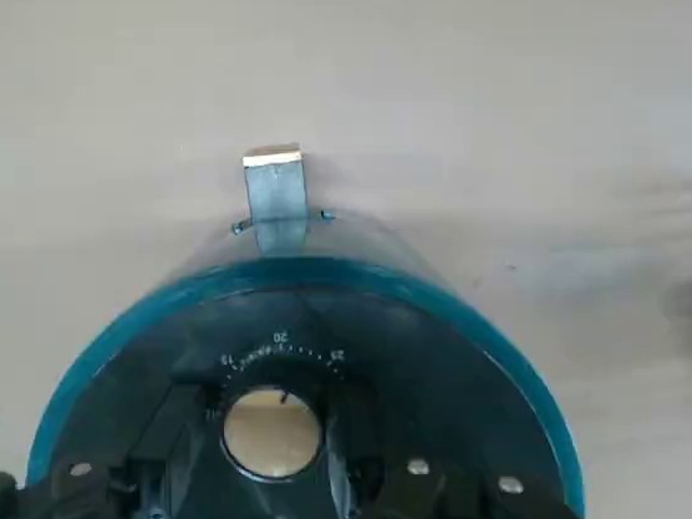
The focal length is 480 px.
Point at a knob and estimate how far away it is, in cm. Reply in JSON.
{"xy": [271, 430], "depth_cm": 14.8}
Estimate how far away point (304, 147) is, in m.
0.419
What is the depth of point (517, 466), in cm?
17.0
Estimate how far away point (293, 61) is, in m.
0.410
